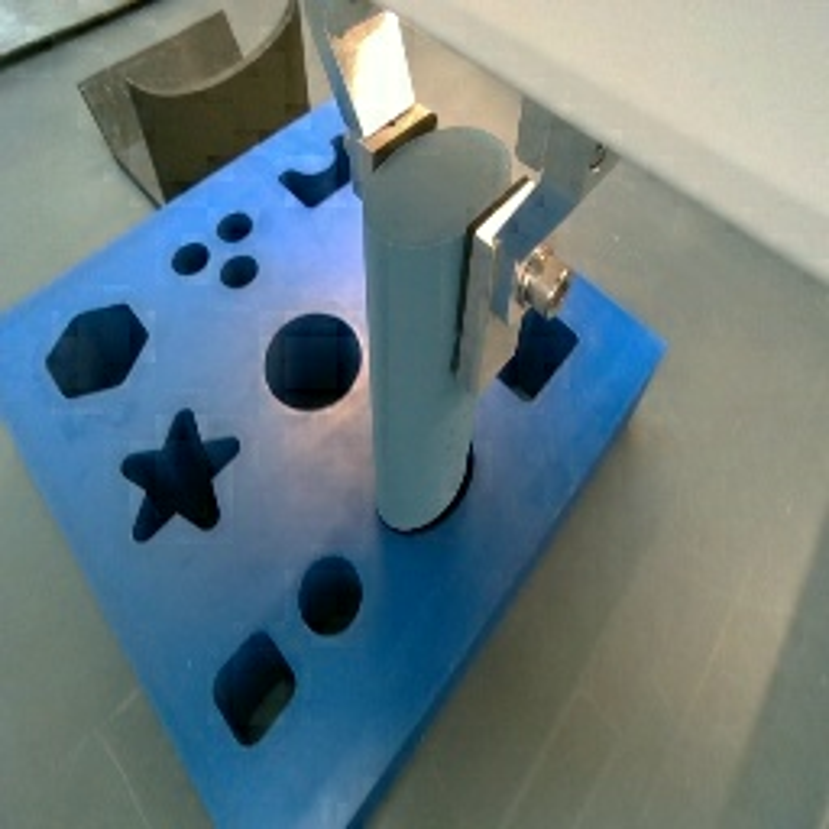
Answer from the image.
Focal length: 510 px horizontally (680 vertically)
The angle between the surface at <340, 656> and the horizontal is 1 degree.
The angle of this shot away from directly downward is 36 degrees.
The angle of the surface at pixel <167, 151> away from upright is 1 degree.
